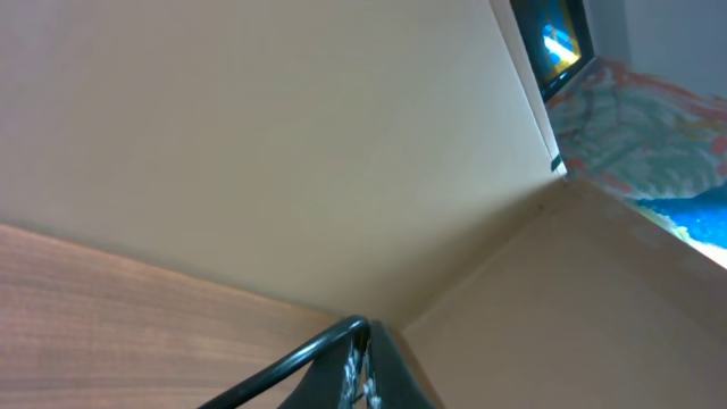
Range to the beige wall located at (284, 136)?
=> 62.6 centimetres
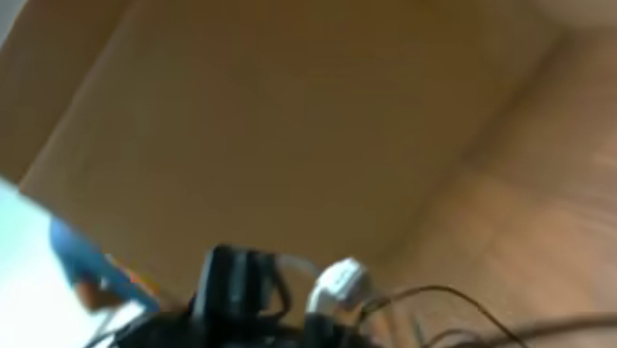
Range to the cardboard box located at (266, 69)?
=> 99.1 centimetres
